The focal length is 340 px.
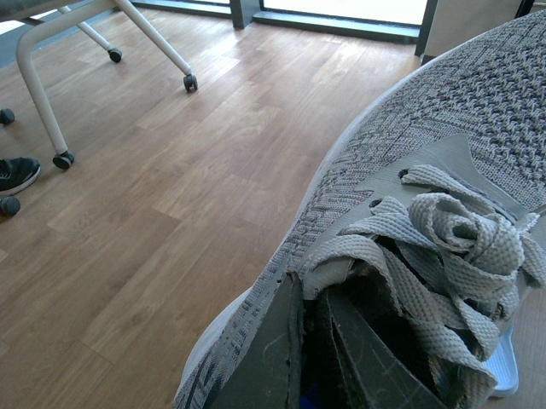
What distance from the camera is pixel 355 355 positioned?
0.067 metres

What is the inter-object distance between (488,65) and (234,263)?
63.0cm

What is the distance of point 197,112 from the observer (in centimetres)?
113.7

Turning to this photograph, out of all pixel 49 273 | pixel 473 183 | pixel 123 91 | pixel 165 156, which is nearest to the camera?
pixel 473 183

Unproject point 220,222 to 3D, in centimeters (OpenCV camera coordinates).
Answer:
(-12.3, 3.3, 79.8)

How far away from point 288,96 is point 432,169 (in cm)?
109.0

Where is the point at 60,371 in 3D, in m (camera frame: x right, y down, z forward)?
(-0.380, 0.293, 0.603)

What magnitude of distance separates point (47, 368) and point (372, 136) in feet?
2.382

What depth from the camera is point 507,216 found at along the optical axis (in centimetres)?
9.7

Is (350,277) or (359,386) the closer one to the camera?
(359,386)

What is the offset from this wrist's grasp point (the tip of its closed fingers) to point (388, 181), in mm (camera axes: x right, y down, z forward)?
(30, -30, 14)

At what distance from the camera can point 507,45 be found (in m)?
0.137

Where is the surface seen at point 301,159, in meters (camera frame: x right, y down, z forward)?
(0.077, -0.131, 0.917)

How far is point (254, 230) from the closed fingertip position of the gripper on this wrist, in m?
0.673

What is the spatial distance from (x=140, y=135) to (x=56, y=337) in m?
0.653

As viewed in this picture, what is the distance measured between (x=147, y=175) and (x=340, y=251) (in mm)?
945

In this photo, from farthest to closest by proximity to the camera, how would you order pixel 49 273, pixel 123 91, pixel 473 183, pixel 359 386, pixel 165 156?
pixel 123 91
pixel 165 156
pixel 49 273
pixel 473 183
pixel 359 386

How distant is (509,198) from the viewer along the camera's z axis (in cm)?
10.1

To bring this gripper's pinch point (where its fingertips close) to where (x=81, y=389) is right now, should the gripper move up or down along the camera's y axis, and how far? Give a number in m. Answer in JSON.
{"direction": "down", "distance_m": 0.291}

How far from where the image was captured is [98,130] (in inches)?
44.39

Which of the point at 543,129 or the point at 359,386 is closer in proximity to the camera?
the point at 359,386

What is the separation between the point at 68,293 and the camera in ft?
2.323

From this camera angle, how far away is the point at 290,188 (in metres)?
0.851

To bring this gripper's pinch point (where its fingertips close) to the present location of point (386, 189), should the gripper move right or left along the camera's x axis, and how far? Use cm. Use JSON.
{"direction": "right", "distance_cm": 2.9}

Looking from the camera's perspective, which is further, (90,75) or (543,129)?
(90,75)

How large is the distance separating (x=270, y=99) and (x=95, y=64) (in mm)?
906

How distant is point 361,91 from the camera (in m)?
1.107
